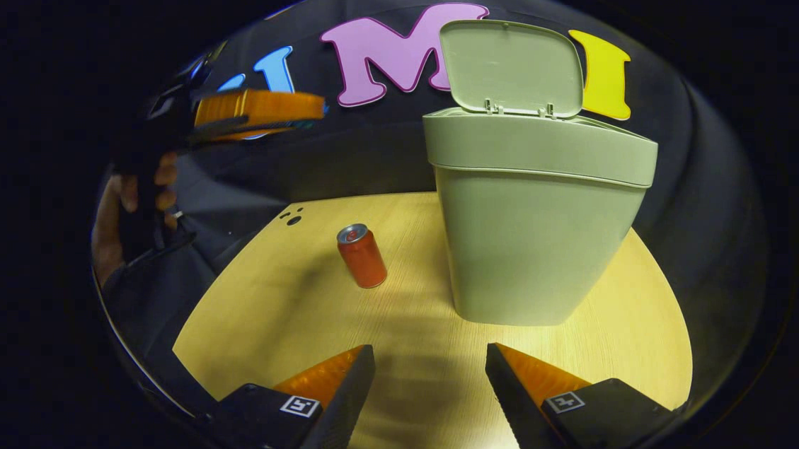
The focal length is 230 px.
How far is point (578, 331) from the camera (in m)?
0.253
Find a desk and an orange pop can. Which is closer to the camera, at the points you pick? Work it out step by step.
Desk: pixel (412, 411), depth ~ 21.8 cm
Orange pop can: pixel (361, 255), depth ~ 34.7 cm
Comparison: 21.8 < 34.7
Answer: desk
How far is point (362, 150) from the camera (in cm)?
51.5
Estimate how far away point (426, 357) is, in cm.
27.9
